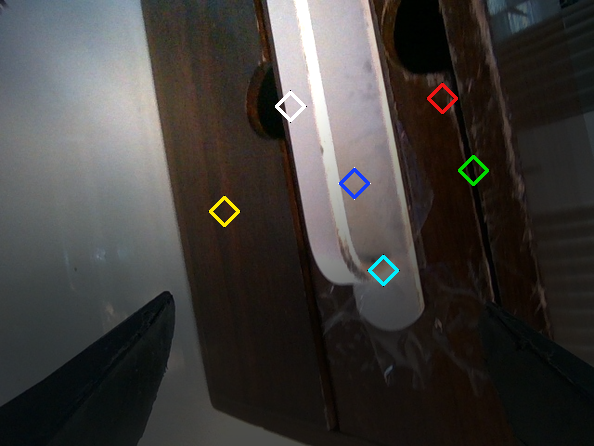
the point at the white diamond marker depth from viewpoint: 5.1 inches
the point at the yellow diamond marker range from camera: 8.6 inches
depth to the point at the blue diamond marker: 5.8 inches
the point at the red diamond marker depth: 5.0 inches
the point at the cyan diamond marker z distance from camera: 5.3 inches
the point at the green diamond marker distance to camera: 4.8 inches
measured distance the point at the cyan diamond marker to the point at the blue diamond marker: 1.5 inches
